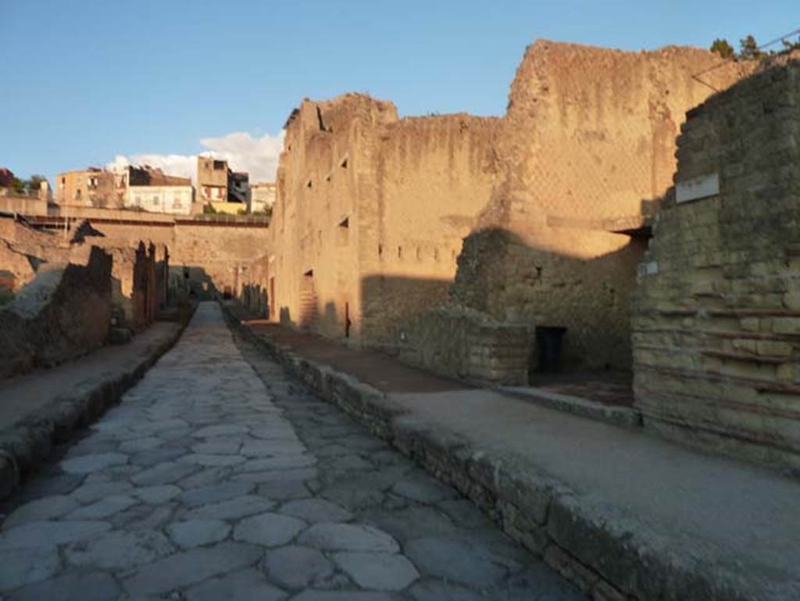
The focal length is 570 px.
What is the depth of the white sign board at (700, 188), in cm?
441.8
